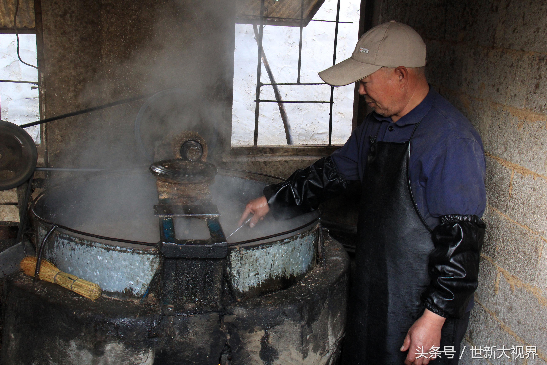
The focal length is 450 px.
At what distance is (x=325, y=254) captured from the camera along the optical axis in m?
2.66

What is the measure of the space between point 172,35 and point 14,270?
1.92m

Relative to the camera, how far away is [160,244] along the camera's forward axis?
1.86 metres

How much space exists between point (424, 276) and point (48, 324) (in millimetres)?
1717

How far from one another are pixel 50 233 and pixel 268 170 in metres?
2.54

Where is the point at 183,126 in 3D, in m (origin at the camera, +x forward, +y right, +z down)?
(3.21, -0.64, -0.39)

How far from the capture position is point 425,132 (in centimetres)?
205

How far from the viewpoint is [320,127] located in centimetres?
1384

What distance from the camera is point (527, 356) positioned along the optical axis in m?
2.19

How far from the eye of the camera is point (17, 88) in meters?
11.3

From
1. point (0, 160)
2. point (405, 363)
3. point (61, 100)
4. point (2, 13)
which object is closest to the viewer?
point (405, 363)

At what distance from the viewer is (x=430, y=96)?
213 cm

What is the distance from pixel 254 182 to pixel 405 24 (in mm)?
1482

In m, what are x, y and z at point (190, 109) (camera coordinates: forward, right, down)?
(3.27, -0.60, -0.53)

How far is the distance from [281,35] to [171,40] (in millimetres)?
9307

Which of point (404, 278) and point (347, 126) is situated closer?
point (404, 278)

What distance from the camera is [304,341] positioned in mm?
2180

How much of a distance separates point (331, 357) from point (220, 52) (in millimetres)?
2400

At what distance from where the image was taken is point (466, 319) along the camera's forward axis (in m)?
2.24

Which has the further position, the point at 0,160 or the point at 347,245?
the point at 347,245

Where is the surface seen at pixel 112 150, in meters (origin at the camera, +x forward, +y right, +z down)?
(3.53, -1.25, -0.25)

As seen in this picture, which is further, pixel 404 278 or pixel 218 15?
pixel 218 15

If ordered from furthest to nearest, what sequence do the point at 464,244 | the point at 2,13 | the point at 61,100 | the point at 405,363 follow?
the point at 2,13 > the point at 61,100 > the point at 405,363 > the point at 464,244
